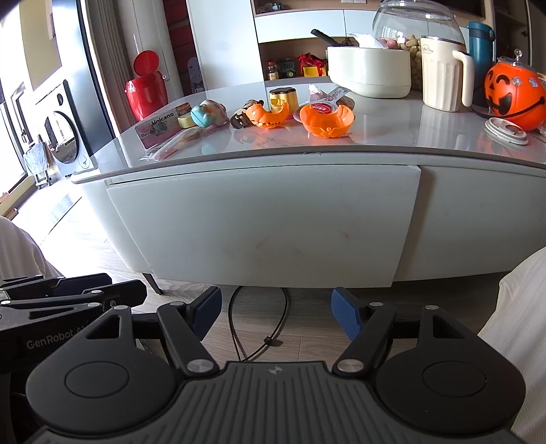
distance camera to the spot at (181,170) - 12 in.
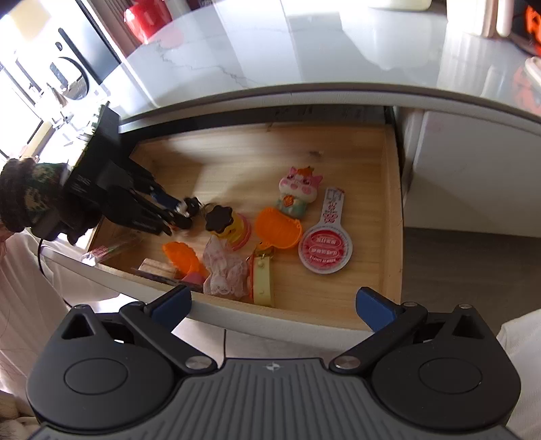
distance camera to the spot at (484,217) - 11 in.
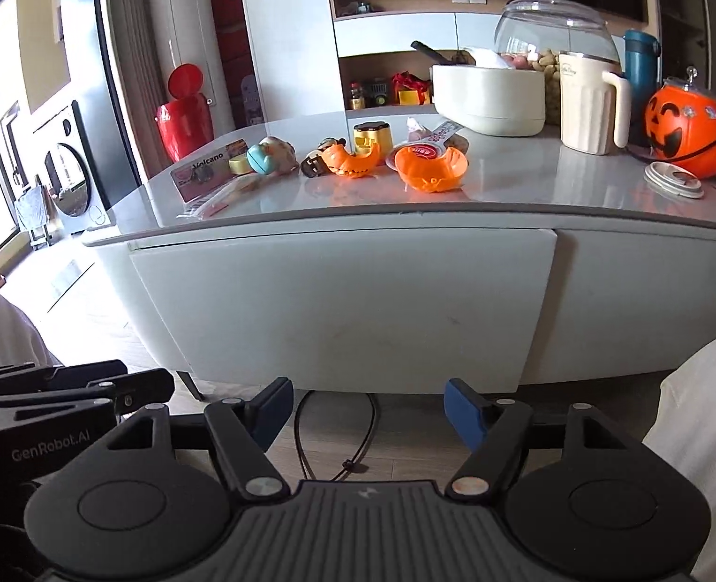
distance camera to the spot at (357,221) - 12 in.
